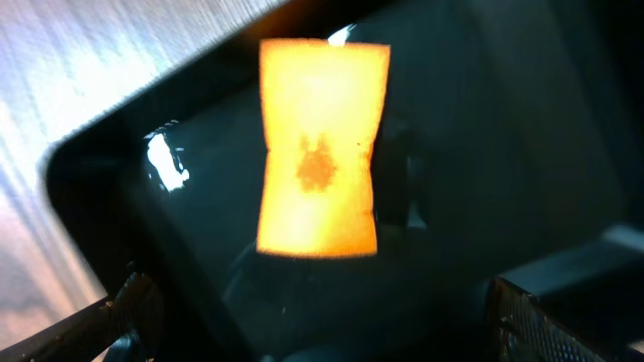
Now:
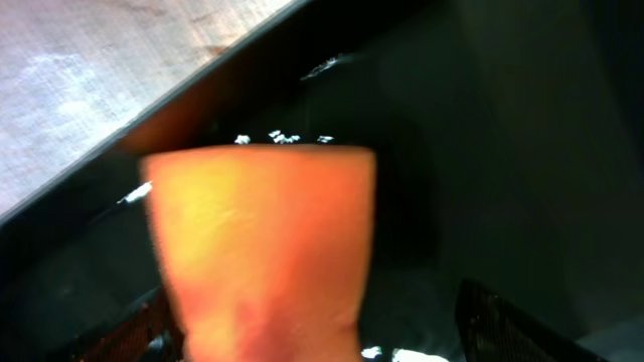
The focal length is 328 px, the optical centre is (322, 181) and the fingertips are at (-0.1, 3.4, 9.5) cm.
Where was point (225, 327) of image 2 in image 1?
[294, 145]
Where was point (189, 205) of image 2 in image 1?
[283, 71]
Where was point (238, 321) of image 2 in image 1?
[302, 142]
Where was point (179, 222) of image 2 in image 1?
[275, 82]
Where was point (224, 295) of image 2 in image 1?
[294, 128]
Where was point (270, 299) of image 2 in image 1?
[320, 133]
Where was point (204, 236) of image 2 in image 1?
[288, 91]
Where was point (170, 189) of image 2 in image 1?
[273, 60]
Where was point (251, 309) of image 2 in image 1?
[308, 138]
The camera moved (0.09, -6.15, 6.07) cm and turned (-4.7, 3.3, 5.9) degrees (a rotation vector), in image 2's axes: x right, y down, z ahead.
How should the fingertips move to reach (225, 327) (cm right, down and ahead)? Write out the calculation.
In image 1: (294, 145)
Lens distortion: small
Without the rotation = (294, 145) rotated by (4.7, -3.3, -5.9) degrees = (269, 121)
Disparity in y = 121 - 327 = -206 px
Pixels from centre = 121 - 181 = -60 px
Depth = (focal length × move down - pixels from centre × move ahead) / disparity = (328 × (-6.15) - (-60) × 6.07) / (-206) = (-2017.2 - (-364.2)) / (-206) = -1653 / (-206) = 8.0 cm
Right of the camera = (x - centre x) × depth / focal length = (225 - 322) × 8.0 / 328 = -2.4 cm
Down from the camera = (y - centre y) × depth / focal length = (327 - 181) × 8.0 / 328 = 3.6 cm
From the fingertips = (right, down, depth) - fingertips = (-2.4, 3.6, 8.0) - (-0.1, 3.4, 9.5) = (-2.3, 0.2, -1.5) cm
Between the fingers? maybe
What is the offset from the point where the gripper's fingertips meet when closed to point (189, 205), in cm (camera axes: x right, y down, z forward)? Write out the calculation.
In image 1: (283, 71)
Lens distortion: small
Without the rotation = (283, 71) rotated by (4.7, -3.3, -5.9) degrees = (249, 45)
Disparity in y = 45 - 205 = -160 px
Pixels from centre = 45 - 181 = -136 px
Depth = (focal length × move down - pixels from centre × move ahead) / disparity = (328 × (-6.15) - (-136) × 6.07) / (-160) = (-2017.2 - (-825.52)) / (-160) = -1191.68 / (-160) = 7.4 cm
Right of the camera = (x - centre x) × depth / focal length = (189 - 322) × 7.4 / 328 = -3.0 cm
Down from the camera = (y - centre y) × depth / focal length = (205 - 181) × 7.4 / 328 = 0.5 cm
From the fingertips = (right, down, depth) - fingertips = (-3.0, 0.5, 7.4) - (-0.1, 3.4, 9.5) = (-2.9, -2.9, -2.1) cm
Between the fingers? no
